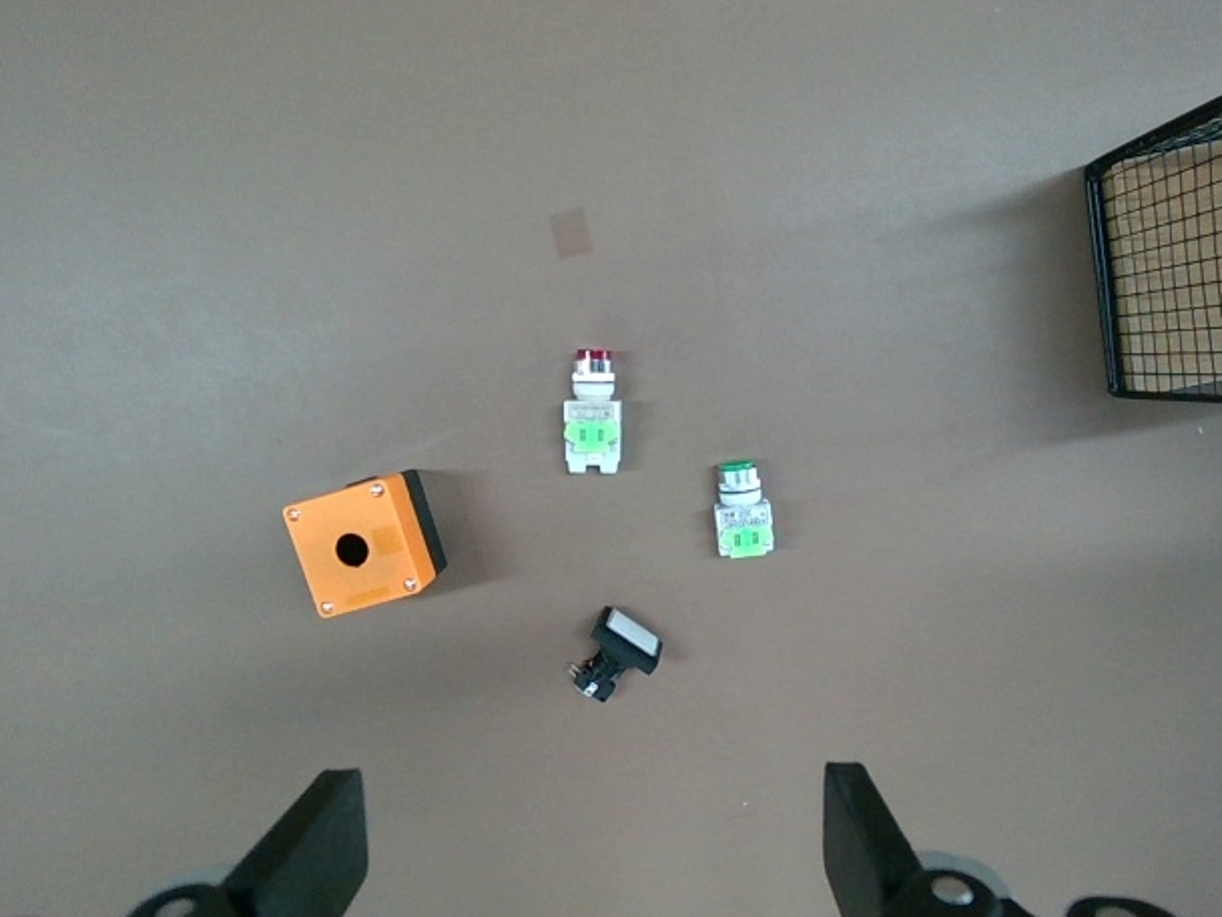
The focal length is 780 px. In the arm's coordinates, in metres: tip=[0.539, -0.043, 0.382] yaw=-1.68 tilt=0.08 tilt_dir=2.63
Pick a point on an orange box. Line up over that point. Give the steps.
Orange box: at (368, 542)
Spot straight below the gripper: (651, 489)
Gap right in the image ≈ -0.179 m
Gap up in the image ≈ -0.022 m
Image right, in the arm's axes = (cos(yaw), sin(yaw)) = (cos(-1.68), sin(-1.68)) = (-0.109, -0.994)
Image up, in the arm's axes = (-sin(yaw), cos(yaw)) = (0.994, -0.109)
Move = gap right · image right + gap up · image up = -0.179 · (-0.109, -0.994) + (-0.022) · (0.994, -0.109) = (-0.002, 0.180) m
New position = tip + move = (0.539, -0.043) + (-0.002, 0.180) = (0.537, 0.137) m
Length of the move = √((-0.002)² + 0.180²) = 0.180 m
Lined up before the move (within 0.02 m)? 0.180 ≥ 0.02, so no
